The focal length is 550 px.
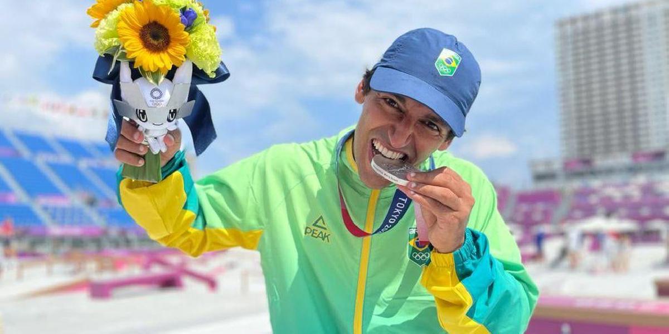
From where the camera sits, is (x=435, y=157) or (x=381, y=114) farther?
(x=435, y=157)

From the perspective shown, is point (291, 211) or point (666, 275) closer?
point (291, 211)

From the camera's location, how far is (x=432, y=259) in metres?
1.44

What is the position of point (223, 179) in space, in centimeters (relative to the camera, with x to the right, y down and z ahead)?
(-40, 4, 198)

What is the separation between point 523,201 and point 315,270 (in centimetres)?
5021

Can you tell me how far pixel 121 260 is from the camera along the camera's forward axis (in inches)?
805

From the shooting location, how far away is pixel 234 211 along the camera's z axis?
6.36ft

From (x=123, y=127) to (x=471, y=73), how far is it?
0.96 m

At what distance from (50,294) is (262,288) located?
5137 millimetres

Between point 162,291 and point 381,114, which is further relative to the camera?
point 162,291

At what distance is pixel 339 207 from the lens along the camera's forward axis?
186 centimetres

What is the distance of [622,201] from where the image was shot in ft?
136

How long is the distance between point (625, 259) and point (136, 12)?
1902cm

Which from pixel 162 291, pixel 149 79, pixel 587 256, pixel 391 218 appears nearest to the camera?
pixel 149 79

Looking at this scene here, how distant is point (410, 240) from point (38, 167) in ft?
137

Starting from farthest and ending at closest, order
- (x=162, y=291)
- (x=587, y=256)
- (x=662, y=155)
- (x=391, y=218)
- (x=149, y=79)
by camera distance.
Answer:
(x=662, y=155)
(x=587, y=256)
(x=162, y=291)
(x=391, y=218)
(x=149, y=79)

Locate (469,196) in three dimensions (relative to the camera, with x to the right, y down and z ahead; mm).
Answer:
(341, 74, 1400)

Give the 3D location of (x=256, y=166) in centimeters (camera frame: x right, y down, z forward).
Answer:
(-29, 0, 204)

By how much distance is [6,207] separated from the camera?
3294cm

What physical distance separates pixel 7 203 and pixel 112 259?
17.5 meters

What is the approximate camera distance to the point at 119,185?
1673 mm

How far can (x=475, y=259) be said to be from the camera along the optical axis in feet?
4.74

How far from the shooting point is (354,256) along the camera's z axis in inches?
71.1
